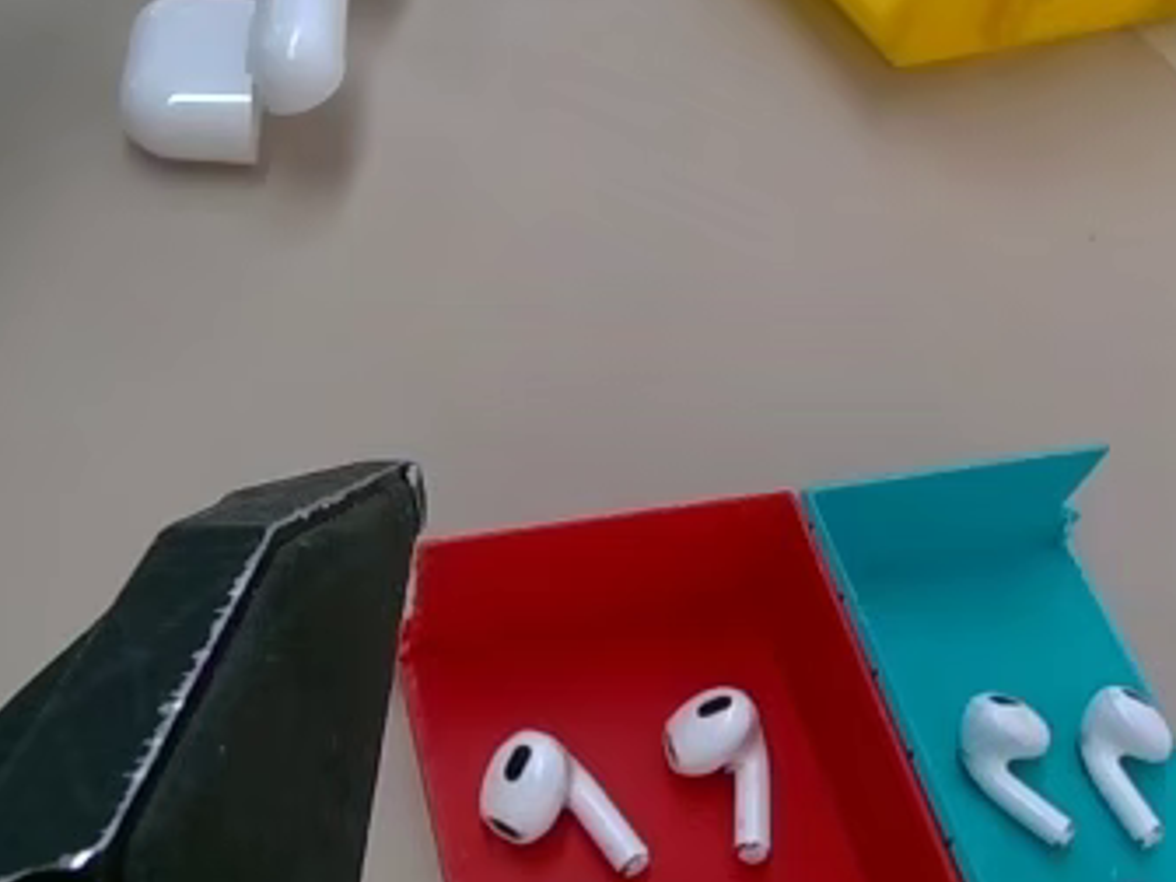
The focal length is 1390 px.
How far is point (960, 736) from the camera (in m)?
0.260
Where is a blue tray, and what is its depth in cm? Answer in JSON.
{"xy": [971, 596], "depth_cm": 28.4}
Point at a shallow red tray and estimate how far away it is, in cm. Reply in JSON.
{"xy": [575, 631], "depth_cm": 25.6}
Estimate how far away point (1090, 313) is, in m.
0.352
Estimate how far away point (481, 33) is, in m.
0.375
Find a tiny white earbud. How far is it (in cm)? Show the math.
Location: (1002, 733)
Endpoints: (992, 694), (1027, 830)
Apparent size = sqrt((1027 - 992)**2 + (830 - 694)**2) = 140 px
Real size ~ 2.5 cm
Distance = focal length * real size / apparent size = 1390 * 2.5 / 140 = 24.8 cm
